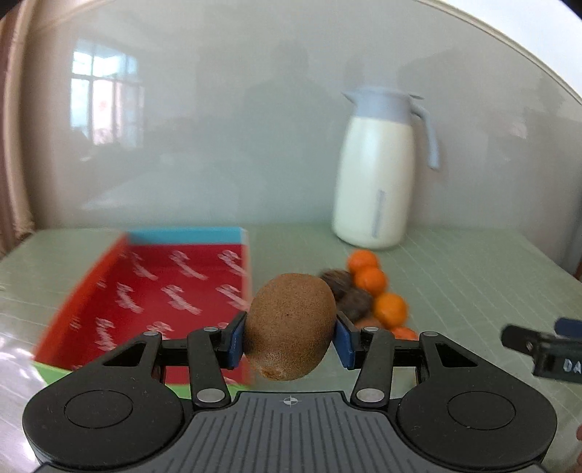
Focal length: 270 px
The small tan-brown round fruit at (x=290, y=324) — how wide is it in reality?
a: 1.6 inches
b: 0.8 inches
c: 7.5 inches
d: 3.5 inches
a
